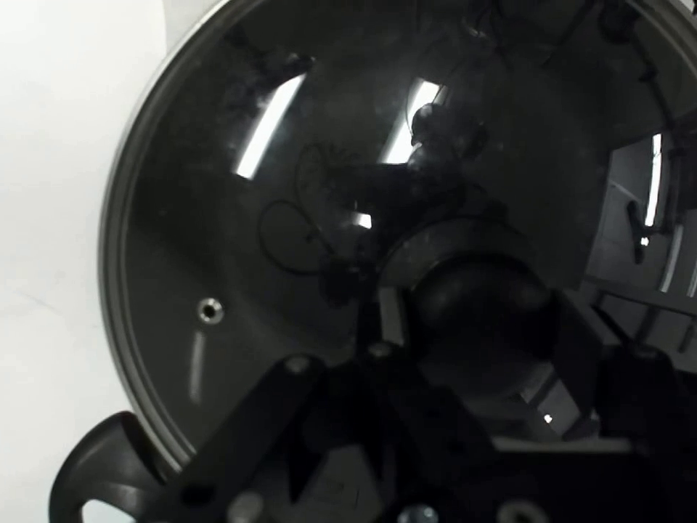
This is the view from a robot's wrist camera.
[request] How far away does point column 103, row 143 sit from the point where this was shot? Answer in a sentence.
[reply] Relative to the camera, point column 103, row 143 sits at a depth of 0.294 metres.
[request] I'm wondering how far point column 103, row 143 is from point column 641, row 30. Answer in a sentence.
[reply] The distance from point column 641, row 30 to point column 103, row 143 is 0.261 metres.
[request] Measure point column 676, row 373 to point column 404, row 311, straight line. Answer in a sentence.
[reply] Measured in 3D, the distance from point column 676, row 373 to point column 404, row 311 is 0.068 metres.
